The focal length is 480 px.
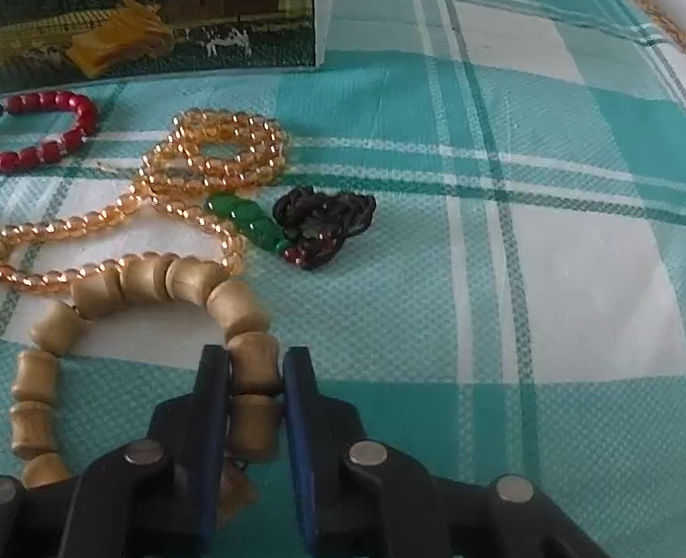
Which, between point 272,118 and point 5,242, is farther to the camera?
point 272,118

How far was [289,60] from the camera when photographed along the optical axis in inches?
8.46

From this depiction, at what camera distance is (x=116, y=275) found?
14.3 cm

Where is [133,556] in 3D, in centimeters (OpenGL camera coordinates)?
(-2.6, -3.9, -5.4)

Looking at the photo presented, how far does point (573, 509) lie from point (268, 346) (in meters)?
0.108

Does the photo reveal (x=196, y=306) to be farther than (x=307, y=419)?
Yes

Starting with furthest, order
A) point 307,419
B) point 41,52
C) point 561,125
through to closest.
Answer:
point 561,125
point 41,52
point 307,419

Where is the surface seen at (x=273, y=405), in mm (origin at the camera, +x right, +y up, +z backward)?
(-16, -30, -111)

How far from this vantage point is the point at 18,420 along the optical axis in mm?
112

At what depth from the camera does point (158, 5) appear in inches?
6.95

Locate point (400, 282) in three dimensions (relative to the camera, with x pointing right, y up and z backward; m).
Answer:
(0.020, -0.001, -0.163)

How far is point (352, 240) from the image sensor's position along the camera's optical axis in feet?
0.559

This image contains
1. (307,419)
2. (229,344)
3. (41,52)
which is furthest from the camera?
(41,52)

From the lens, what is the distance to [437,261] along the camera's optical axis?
169mm

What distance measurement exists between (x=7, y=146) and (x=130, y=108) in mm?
64

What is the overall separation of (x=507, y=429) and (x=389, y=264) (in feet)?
0.225

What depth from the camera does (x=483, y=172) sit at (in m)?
0.195

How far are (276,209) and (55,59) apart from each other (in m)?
0.144

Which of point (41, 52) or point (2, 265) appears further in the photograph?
point (41, 52)

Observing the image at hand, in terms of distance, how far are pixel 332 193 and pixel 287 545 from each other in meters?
0.123

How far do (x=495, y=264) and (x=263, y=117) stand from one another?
11.2 cm

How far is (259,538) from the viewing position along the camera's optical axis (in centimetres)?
11.6

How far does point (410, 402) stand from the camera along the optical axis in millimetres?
141
